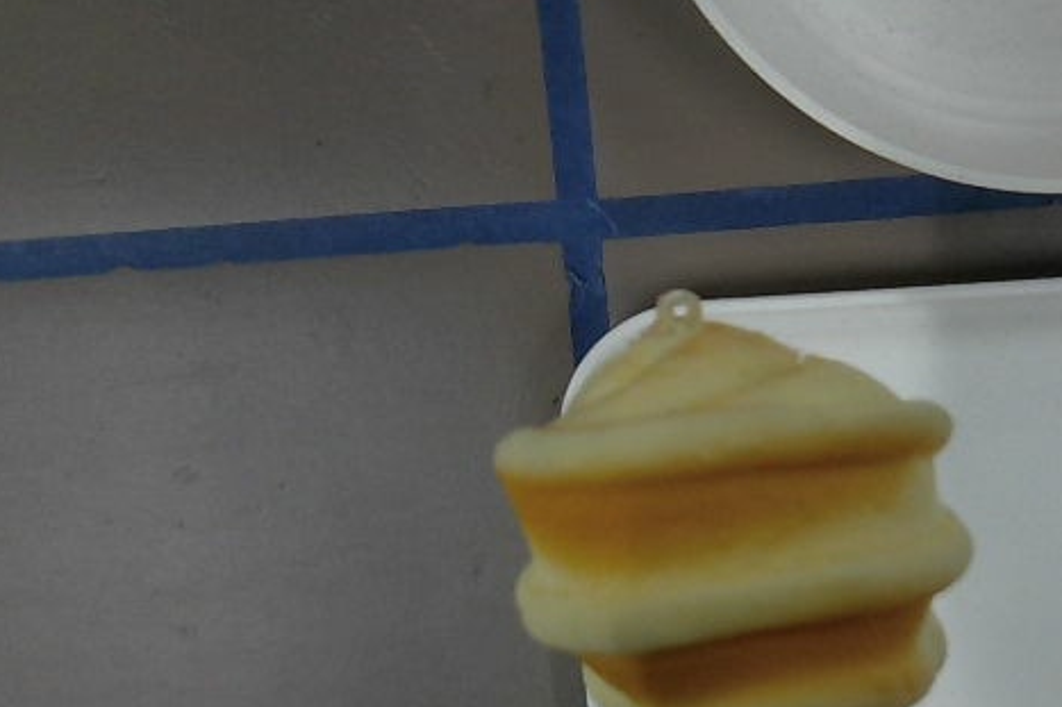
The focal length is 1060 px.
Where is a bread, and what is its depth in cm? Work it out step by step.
Position in the image: (747, 542)
Edge pixels: (518, 595), (966, 536)
Apparent size = sqrt((966 - 518)^2 + (595 - 536)^2) = 452 px
True size ≈ 6.1 cm
Depth = focal length * true size / apparent size = 1060 * 6.1 / 452 = 14.3 cm
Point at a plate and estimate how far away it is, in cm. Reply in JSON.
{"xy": [1029, 23], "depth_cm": 24.3}
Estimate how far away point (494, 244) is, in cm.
26.3
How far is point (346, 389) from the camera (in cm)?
27.3
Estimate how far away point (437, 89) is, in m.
0.253
